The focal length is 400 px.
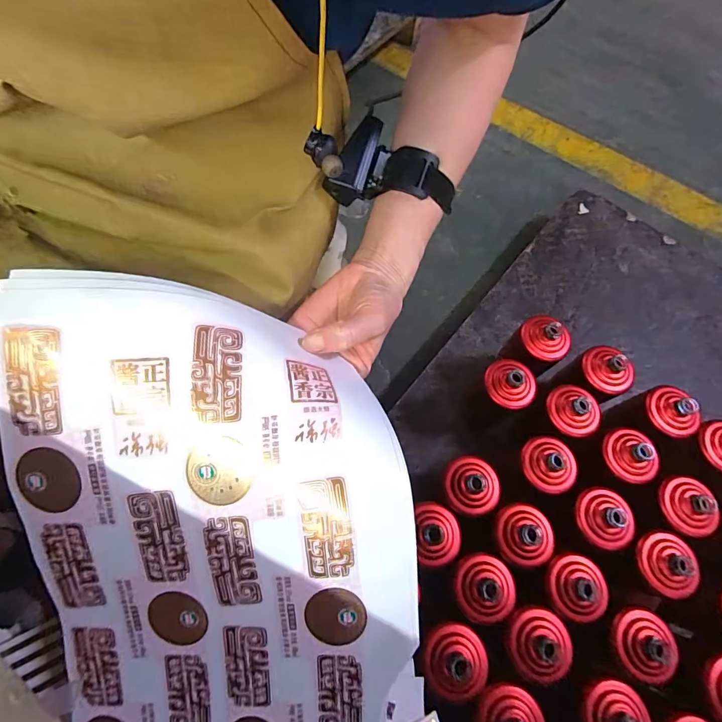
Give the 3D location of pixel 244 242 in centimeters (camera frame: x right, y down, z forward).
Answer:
(-8.4, -8.6, 29.0)

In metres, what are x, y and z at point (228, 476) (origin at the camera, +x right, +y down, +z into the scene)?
(-0.077, 0.067, 0.233)

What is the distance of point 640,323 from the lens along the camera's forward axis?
0.848 metres

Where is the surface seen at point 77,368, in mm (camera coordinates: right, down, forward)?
(-162, 4, 228)

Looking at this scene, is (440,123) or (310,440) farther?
(440,123)

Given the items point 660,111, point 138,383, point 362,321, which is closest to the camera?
point 138,383

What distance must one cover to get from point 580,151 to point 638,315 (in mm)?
588

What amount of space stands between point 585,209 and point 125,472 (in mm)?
1080

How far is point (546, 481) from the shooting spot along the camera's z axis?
0.570 metres

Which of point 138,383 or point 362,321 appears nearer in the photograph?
point 138,383

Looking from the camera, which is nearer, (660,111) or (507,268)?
(507,268)

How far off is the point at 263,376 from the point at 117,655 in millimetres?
209

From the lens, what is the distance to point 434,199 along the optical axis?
328mm

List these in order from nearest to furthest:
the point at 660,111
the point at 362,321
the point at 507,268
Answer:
the point at 362,321, the point at 507,268, the point at 660,111

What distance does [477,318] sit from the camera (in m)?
0.843

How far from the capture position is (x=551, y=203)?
108.2 centimetres

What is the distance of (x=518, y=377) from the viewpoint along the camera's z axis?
595mm

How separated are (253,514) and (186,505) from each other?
0.129ft

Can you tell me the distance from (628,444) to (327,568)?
21.60 inches

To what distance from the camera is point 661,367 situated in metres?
0.808

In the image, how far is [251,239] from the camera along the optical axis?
11.49 inches

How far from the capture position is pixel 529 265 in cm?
88.9

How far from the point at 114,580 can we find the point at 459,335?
706mm
